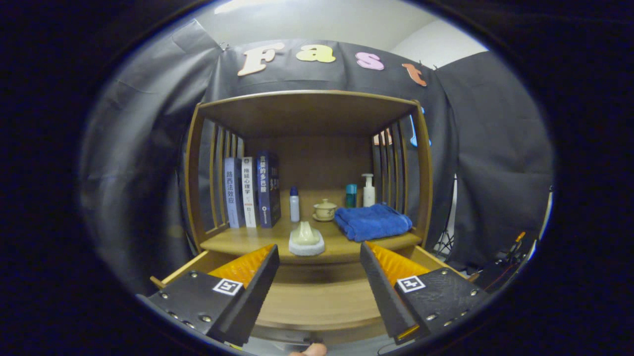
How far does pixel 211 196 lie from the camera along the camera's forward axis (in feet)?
1.19

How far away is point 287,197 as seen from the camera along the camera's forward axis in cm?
62.9

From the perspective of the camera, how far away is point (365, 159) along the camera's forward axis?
2.119 feet

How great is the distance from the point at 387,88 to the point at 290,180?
77.8cm

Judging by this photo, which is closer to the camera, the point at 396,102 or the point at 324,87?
the point at 396,102

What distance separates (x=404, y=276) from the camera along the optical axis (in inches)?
2.99

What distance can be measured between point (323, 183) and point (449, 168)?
78.6cm

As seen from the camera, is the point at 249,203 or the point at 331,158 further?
the point at 331,158

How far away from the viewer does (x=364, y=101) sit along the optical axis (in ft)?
1.02

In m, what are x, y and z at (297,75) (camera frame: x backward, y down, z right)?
(-0.648, -0.643, -0.122)

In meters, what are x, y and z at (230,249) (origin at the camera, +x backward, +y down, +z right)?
(-0.291, 0.167, -0.201)

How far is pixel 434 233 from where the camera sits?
0.80m

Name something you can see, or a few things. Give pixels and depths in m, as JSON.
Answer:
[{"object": "pulled-out drawer", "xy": [317, 301], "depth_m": 0.267}, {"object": "countertop", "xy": [247, 240], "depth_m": 0.362}, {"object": "pump bottle", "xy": [368, 190], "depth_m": 0.568}]

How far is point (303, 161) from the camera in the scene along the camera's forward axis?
2.062ft

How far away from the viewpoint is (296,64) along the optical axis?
643 millimetres

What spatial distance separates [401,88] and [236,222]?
3.668 feet

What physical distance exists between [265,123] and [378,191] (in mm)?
475

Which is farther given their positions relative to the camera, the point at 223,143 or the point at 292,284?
the point at 223,143
